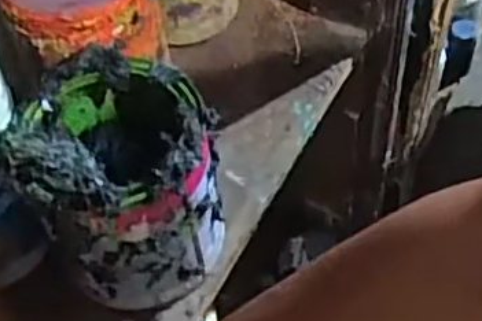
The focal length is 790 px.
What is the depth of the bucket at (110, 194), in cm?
49.5
